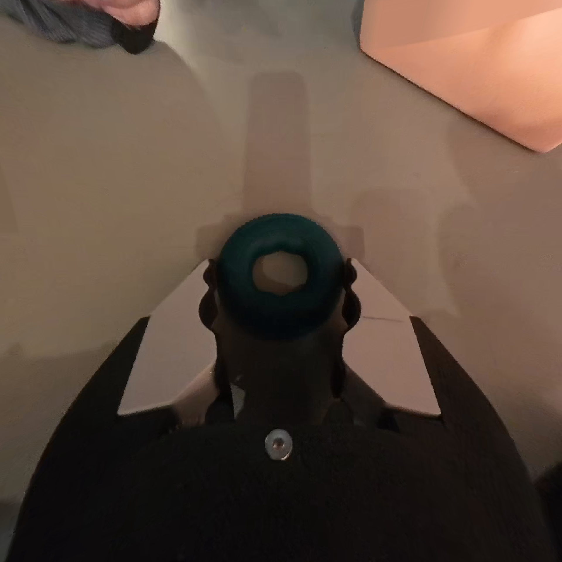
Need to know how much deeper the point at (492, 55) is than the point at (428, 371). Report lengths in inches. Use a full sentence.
The point at (492, 55) is farther from the camera than the point at (428, 371) by 3.1 inches.
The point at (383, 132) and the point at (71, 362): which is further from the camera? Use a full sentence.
From the camera's viewpoint, the farther of the point at (383, 132) and the point at (71, 362) is the point at (383, 132).
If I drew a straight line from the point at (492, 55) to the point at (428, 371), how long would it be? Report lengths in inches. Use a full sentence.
The distance from the point at (492, 55) to the point at (428, 371) is 8.1 inches.
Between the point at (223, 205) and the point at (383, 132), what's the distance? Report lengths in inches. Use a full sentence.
As the crow flies, the point at (223, 205) to the point at (383, 132) is 5.3 inches.
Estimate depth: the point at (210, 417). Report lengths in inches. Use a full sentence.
As far as I can tell, the point at (210, 417) is 2.3 inches from the camera.
